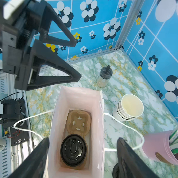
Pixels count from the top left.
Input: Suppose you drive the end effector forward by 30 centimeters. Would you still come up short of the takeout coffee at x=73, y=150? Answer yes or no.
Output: No
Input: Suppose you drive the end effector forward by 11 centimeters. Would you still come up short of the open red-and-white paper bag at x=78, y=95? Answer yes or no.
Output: Yes
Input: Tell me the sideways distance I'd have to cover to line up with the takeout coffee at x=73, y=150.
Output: Looks like 2.6 centimeters left.
